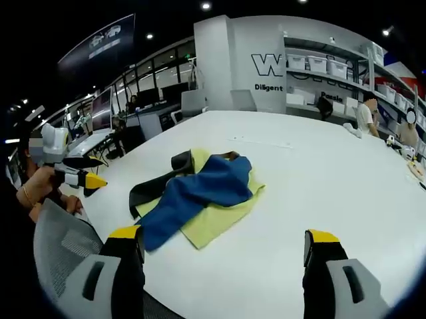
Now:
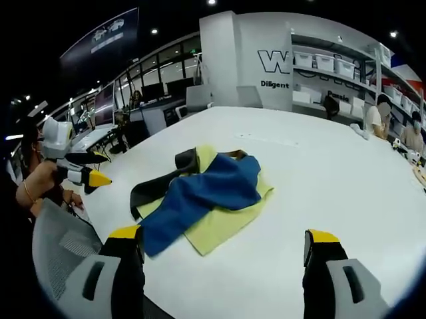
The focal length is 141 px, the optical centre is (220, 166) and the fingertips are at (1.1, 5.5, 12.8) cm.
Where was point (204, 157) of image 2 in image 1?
[199, 159]
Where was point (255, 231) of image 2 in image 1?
[248, 226]
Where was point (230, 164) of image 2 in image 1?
[222, 164]
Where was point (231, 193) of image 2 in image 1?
[225, 190]
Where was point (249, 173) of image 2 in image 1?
[240, 171]
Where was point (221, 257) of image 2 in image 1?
[216, 251]
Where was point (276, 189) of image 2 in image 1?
[268, 186]
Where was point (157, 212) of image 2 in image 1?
[155, 210]
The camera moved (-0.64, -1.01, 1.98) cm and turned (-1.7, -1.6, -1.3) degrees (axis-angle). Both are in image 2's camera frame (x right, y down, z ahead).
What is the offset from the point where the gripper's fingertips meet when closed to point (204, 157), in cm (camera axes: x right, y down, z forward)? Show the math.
In image 1: (199, 159)
Lens distortion: small
With the camera's turn undone = (199, 159) rotated by (1.7, 1.6, 1.3) degrees = (203, 154)
Disparity in y = 154 - 157 = -3 px, too small to triangulate
Depth by eye: about 35.1 cm
Right of the camera = (x - centre x) * depth / focal length = (204 - 220) * 35.1 / 141 = -4.0 cm
Down from the camera = (y - centre y) * depth / focal length = (157 - 166) * 35.1 / 141 = -2.2 cm
Offset = (right, down, depth) - fingertips = (-4.0, -2.2, 35.1) - (1.1, 5.5, 12.8) = (-5.1, -7.7, 22.3) cm
Between the fingers? no
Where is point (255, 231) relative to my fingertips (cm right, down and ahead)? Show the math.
In image 1: (248, 226)
Lens distortion: small
With the camera's turn undone = (248, 226) rotated by (1.7, 1.6, 1.3) degrees = (250, 222)
Disparity in y = 222 - 231 = -9 px, too small to triangulate
Depth by eye: about 22.6 cm
Right of the camera: about 6.2 cm
Down from the camera: about 11.6 cm
Offset = (right, down, depth) - fingertips = (6.2, 11.6, 22.6) - (1.1, 5.5, 12.8) = (5.1, 6.1, 9.8) cm
Between the fingers? no
